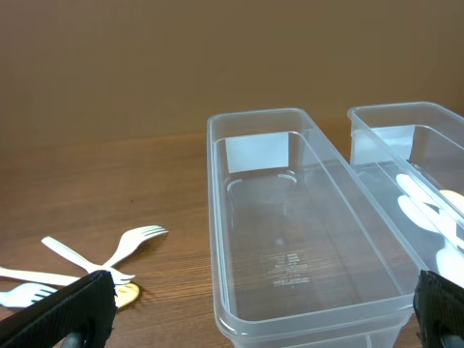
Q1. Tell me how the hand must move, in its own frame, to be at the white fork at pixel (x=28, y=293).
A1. left: 22.1cm; down: 15.4cm; forward: 14.0cm

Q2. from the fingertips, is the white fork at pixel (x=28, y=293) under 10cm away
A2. no

